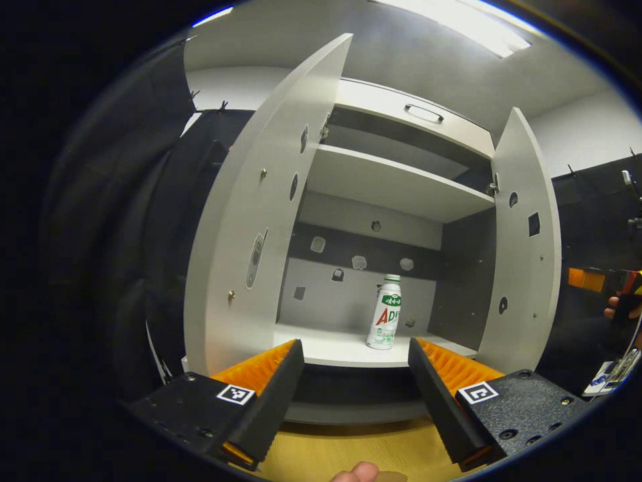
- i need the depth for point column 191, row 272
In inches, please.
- About 3.8 in
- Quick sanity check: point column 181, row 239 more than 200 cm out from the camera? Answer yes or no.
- No
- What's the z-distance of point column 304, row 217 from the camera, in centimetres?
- About 63.4 cm
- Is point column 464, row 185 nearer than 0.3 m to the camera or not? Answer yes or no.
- No
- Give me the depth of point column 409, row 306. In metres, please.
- About 0.618 m
